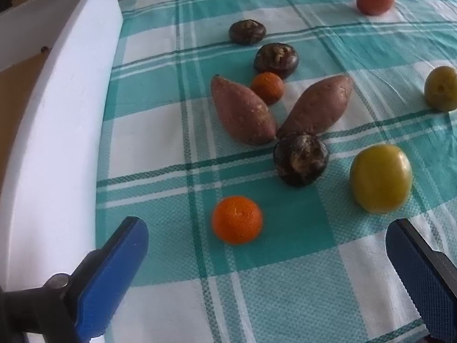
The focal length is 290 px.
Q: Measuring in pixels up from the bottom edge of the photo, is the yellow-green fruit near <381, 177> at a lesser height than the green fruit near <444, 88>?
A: Yes
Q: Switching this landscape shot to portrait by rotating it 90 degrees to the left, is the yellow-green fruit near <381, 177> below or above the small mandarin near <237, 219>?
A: Above
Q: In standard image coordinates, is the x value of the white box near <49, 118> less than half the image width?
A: Yes
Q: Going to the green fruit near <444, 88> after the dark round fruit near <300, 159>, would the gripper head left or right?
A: Right
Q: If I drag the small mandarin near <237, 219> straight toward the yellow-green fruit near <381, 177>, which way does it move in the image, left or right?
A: Right
